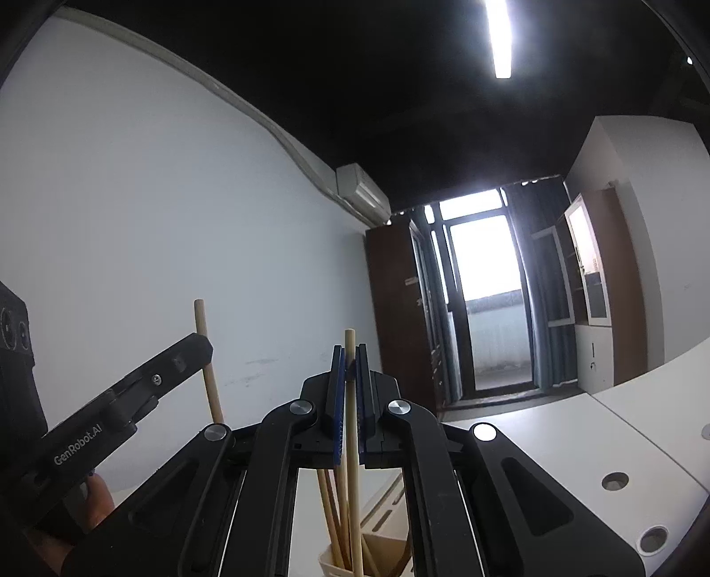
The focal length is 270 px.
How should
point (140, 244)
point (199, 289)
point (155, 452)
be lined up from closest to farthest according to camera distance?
point (155, 452) < point (140, 244) < point (199, 289)

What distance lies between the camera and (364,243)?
7.667 feet

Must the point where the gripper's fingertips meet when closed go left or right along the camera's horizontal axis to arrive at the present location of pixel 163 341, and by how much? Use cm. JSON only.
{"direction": "left", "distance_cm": 56.9}

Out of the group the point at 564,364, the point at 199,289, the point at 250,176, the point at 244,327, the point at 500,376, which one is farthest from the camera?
the point at 500,376

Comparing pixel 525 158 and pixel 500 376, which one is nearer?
pixel 525 158

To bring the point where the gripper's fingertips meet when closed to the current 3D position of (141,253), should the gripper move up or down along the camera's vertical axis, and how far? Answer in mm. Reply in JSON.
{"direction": "up", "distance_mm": 147}

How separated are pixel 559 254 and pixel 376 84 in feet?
7.364

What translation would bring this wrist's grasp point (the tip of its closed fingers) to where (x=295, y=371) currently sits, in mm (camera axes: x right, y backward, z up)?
(-281, -1072, -337)

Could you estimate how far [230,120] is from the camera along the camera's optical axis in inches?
40.70

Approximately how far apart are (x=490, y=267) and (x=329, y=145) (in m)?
2.133

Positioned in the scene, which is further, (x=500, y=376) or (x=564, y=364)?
(x=500, y=376)

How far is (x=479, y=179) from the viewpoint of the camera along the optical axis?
2579 millimetres

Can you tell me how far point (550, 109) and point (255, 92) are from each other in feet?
7.802

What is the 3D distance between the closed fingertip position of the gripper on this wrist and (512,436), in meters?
0.617

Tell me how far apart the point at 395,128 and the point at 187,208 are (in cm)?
188.7

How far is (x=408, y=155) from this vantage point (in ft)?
7.672

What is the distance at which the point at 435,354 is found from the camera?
2.265 m

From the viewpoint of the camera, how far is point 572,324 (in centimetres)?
202.6

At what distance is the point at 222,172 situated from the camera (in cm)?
98.0

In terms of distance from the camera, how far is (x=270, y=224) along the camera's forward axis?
48.82 inches

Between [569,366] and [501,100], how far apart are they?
2580 millimetres

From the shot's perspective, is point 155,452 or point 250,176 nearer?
point 155,452

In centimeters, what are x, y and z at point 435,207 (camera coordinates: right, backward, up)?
(97.2, -313.3, 101.1)

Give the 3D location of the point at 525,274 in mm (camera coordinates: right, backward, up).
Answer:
(1805, -2509, 173)

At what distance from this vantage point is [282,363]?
1134 millimetres

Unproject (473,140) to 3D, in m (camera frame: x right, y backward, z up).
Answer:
(1.104, -2.106, 1.408)

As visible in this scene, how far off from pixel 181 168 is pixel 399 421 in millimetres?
1079
